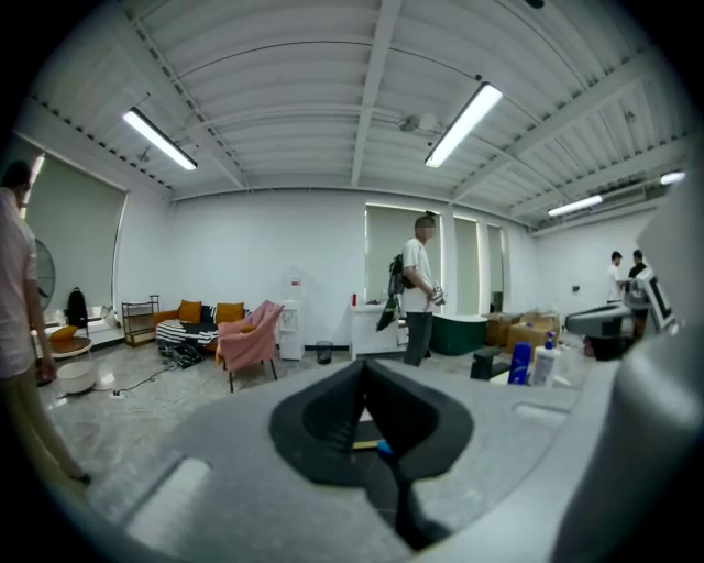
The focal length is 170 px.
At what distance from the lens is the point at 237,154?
1.55m

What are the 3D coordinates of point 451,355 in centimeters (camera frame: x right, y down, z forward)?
(137.0, 110.3, 209.1)

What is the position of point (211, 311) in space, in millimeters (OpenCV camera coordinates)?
(-2251, 498, 2069)

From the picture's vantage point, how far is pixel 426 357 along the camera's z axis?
82.71 inches

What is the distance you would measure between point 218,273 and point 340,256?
1971mm

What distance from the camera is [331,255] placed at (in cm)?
245.0

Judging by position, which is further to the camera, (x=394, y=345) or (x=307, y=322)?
(x=307, y=322)

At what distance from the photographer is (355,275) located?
2.50 m

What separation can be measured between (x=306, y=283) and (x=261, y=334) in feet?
3.58

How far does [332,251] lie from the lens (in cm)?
245.6

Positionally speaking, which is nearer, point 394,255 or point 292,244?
point 292,244

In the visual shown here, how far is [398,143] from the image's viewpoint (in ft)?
5.21

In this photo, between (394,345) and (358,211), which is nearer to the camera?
(394,345)

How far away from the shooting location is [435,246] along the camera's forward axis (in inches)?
110.30

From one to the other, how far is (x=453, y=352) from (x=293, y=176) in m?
3.51

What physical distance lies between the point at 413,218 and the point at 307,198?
1812 millimetres

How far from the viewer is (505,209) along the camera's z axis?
264.8 centimetres

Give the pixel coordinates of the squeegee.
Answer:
(376,446)
